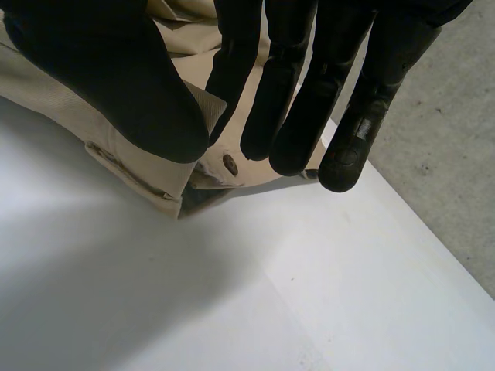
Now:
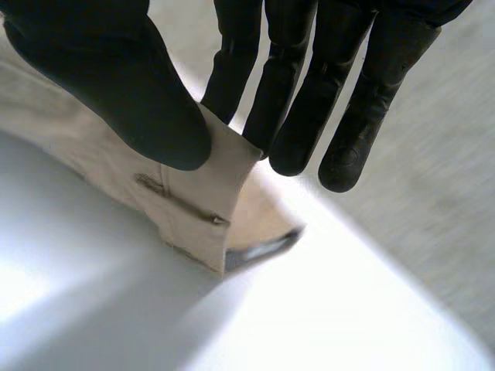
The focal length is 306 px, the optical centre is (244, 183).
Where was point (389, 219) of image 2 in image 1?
[474, 224]
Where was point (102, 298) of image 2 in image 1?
[245, 235]
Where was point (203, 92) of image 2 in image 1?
hidden
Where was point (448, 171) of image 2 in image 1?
out of view
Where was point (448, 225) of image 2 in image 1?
out of view
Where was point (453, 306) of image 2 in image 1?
out of view
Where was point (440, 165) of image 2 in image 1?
out of view
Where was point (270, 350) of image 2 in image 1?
[377, 317]
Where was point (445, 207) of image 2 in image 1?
out of view
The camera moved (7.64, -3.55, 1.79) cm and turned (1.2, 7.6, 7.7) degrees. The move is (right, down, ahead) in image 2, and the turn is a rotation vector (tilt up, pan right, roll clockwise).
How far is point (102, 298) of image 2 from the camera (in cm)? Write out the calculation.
Match in image 1: (245, 235)
Lens distortion: small
Corrected for the turn = (245, 235) rotated by (-1.2, -7.6, -7.7) degrees = (212, 244)
Shift in x = 212 - 102 = 110 px
Pixels from centre = 212 - 244 = -32 px
Depth = (focal length * move right - pixels from centre * move ahead) / shift = (306 * 7.64 - (-32) * 1.79) / 110 = (2337.84 - (-57.28)) / 110 = 2395.12 / 110 = 21.8 cm
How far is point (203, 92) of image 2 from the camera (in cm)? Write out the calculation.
Match in image 1: hidden, so can't triangulate
Estimated depth ≈ 75.6 cm
